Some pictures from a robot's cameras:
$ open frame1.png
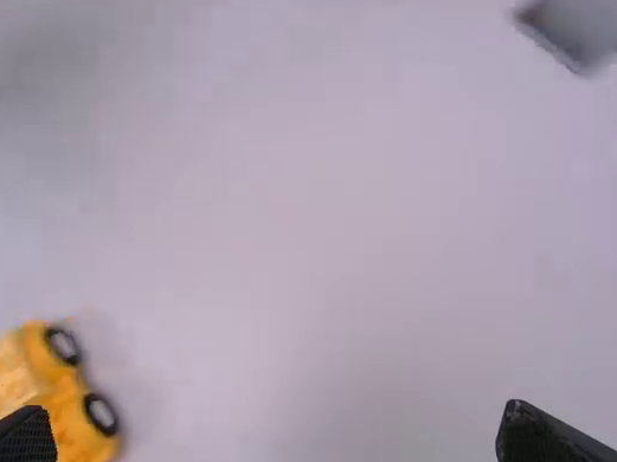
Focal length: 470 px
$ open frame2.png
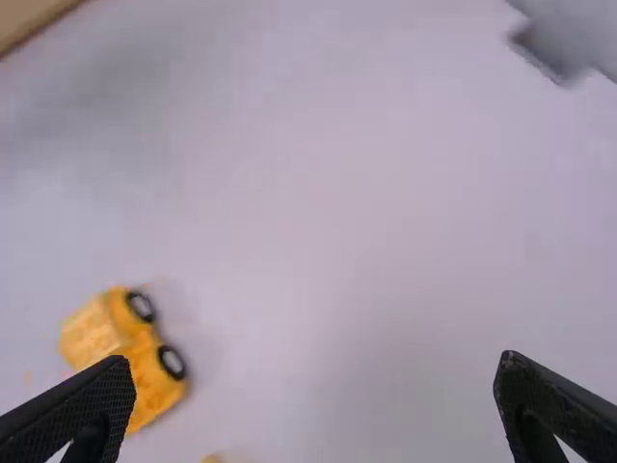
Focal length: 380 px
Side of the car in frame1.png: left.
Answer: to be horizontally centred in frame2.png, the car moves right.
